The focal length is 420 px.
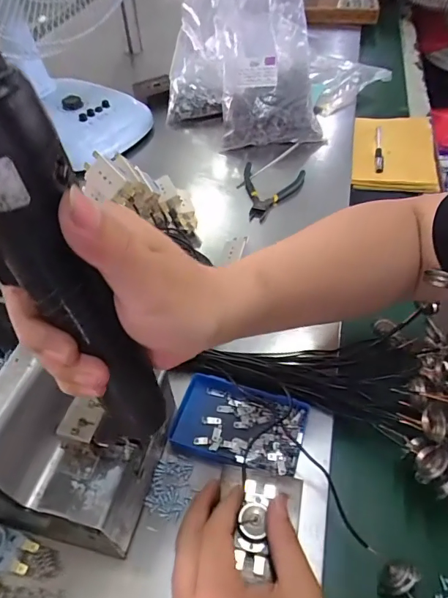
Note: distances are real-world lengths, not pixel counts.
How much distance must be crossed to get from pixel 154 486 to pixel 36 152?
11.63 inches

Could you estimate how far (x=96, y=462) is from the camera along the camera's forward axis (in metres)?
0.29

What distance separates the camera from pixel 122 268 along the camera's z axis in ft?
0.56

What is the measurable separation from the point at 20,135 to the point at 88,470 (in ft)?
0.74

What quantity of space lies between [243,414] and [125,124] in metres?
0.54

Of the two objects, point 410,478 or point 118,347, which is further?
point 410,478

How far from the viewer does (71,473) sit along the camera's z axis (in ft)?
0.95

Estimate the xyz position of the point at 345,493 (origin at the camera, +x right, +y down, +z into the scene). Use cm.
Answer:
(10.8, 17.3, 37.6)

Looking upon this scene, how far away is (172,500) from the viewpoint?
0.35 metres

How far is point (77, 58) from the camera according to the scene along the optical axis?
3.482 feet

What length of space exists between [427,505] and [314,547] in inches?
4.29

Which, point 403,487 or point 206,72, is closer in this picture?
point 403,487

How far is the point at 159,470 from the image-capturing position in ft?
1.20

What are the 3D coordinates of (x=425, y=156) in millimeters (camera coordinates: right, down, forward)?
(399, -282, 838)

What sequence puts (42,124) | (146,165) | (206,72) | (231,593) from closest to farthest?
1. (42,124)
2. (231,593)
3. (206,72)
4. (146,165)

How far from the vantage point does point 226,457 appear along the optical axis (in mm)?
363

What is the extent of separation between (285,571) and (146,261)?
0.22m

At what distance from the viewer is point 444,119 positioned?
54.48 inches

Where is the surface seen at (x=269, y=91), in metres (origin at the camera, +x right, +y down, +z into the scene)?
(0.073, -0.333, 0.682)

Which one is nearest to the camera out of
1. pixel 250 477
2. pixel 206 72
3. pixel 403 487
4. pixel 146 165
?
pixel 250 477

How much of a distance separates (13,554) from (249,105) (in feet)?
2.18

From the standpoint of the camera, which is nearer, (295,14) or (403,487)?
(403,487)

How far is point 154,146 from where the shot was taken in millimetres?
805
